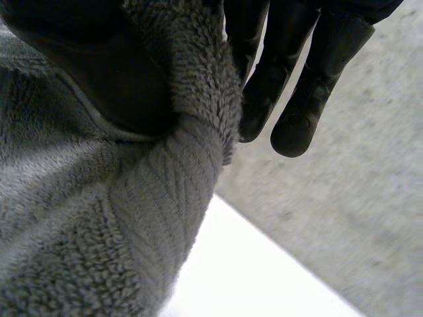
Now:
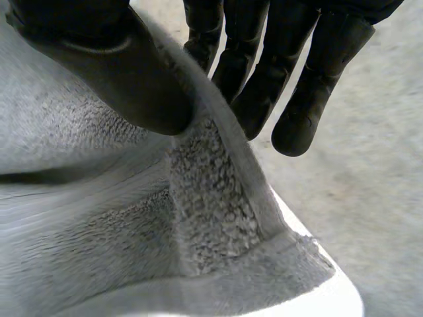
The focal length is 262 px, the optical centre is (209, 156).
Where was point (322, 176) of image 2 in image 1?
[359, 241]
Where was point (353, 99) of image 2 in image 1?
[367, 153]
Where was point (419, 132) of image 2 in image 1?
out of view
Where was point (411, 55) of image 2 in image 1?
[409, 104]
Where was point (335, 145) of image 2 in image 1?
[363, 204]
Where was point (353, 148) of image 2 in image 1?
[384, 204]
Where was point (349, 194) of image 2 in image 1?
[398, 258]
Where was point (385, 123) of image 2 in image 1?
[409, 171]
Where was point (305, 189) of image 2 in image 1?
[344, 261]
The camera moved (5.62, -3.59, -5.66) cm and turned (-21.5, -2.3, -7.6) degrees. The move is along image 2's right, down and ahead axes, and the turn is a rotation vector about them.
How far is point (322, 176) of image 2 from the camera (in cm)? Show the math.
Same point in image 1: (359, 241)
Lens distortion: small
Without the rotation = (359, 241) rotated by (21.5, 2.3, 7.6) degrees = (358, 160)
Shift in x = 358 - 322 = 36 px
Pixels from centre = 358 - 209 = 149 px
Depth = (focal length * move right - pixels from centre * move ahead) / shift = (262 * 5.62 - 149 * (-5.66)) / 36 = (1472.44 - (-843.34)) / 36 = 2315.78 / 36 = 64.3 cm
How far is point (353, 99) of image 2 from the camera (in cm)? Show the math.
Same point in image 1: (367, 153)
Lens distortion: small
Without the rotation = (367, 153) rotated by (21.5, 2.3, 7.6) degrees = (398, 73)
Shift in x = 398 - 353 = 45 px
Pixels from centre = 398 - 209 = 189 px
Depth = (focal length * move right - pixels from centre * move ahead) / shift = (262 * 5.62 - 189 * (-5.66)) / 45 = (1472.44 - (-1069.74)) / 45 = 2542.18 / 45 = 56.5 cm
